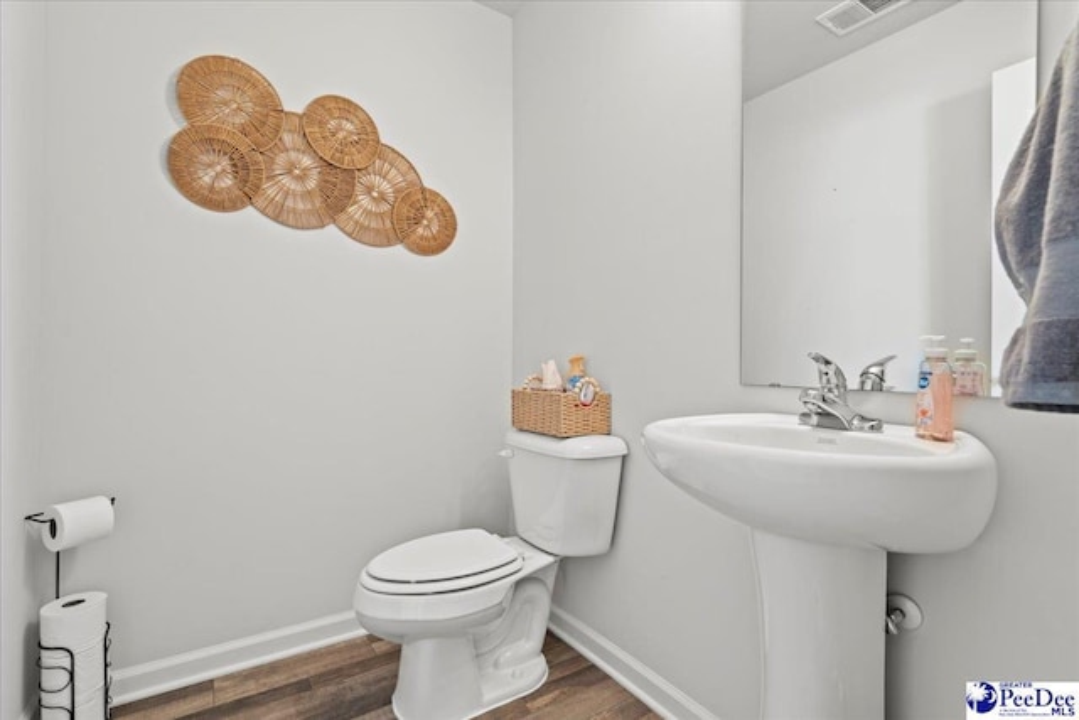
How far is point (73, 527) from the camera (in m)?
1.340
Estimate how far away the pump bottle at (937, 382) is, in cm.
93.3
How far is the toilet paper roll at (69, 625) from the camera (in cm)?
131.5
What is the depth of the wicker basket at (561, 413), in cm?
170.2
